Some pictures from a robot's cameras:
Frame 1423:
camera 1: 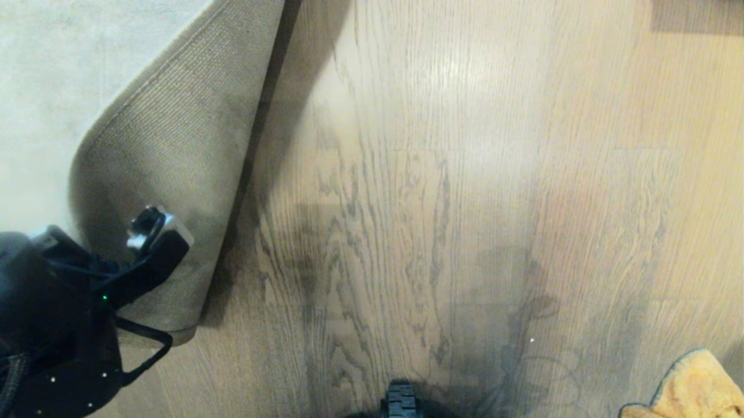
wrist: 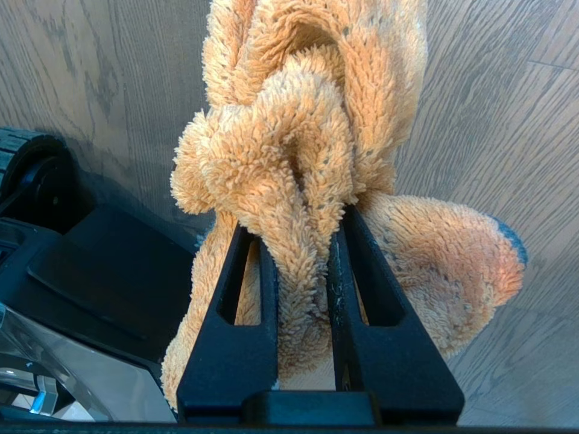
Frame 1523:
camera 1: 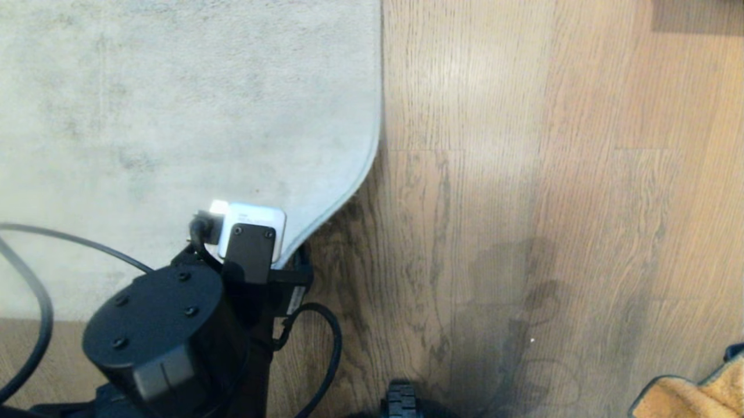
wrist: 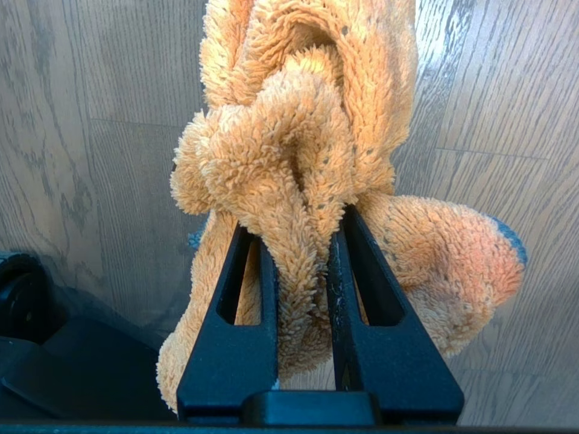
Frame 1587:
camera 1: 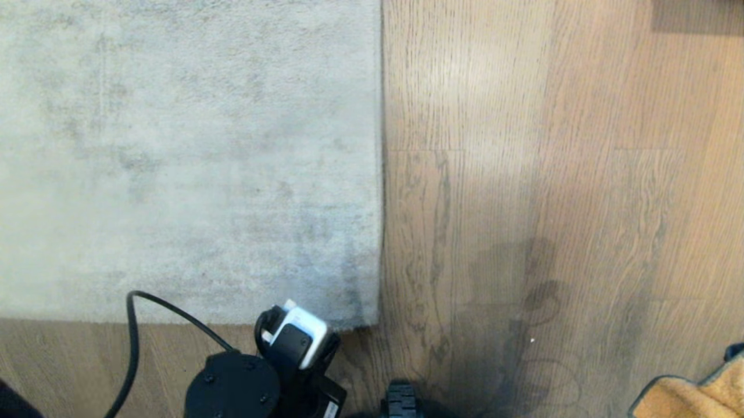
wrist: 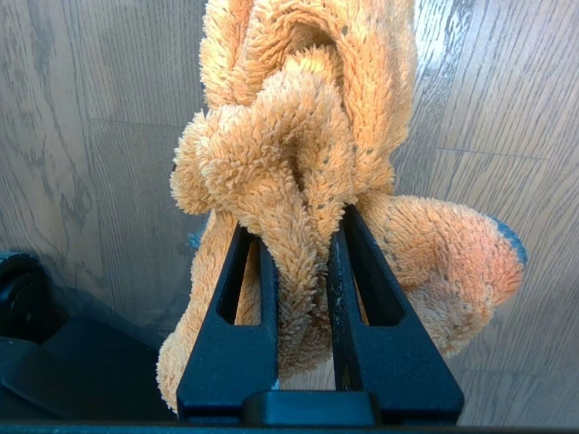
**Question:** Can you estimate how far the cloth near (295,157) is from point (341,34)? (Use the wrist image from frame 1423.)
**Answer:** 3.0 centimetres

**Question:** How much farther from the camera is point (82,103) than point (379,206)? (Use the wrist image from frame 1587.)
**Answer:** 28.3 centimetres

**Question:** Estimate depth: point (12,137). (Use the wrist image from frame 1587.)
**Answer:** 42.1 centimetres

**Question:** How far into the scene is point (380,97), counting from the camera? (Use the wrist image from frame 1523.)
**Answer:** 10.4 centimetres

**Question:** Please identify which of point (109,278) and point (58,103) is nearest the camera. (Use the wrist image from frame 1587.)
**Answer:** point (58,103)

